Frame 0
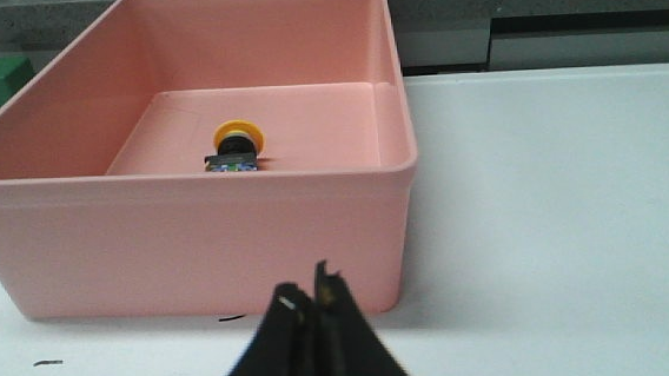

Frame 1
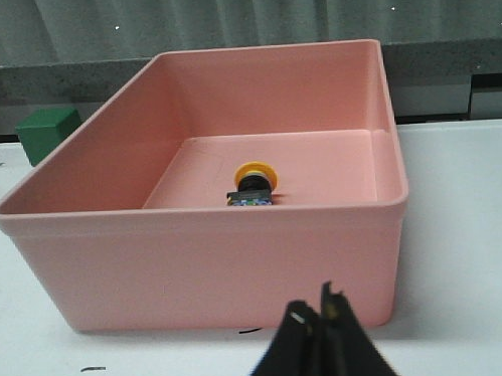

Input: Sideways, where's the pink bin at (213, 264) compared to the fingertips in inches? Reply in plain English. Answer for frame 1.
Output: In the left-right direction, the pink bin at (213, 264) is displaced from the claw by 2.4 in to the left.
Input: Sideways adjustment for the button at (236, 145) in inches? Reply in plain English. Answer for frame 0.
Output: The left/right gap between the gripper fingers and the button at (236, 145) measures 2.1 in to the left.
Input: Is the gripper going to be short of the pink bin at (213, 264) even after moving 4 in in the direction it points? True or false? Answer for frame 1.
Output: True
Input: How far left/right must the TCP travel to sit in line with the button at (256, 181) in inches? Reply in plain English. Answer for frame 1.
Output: To line the gripper up with the button at (256, 181), it needs to move 2.0 in to the left.
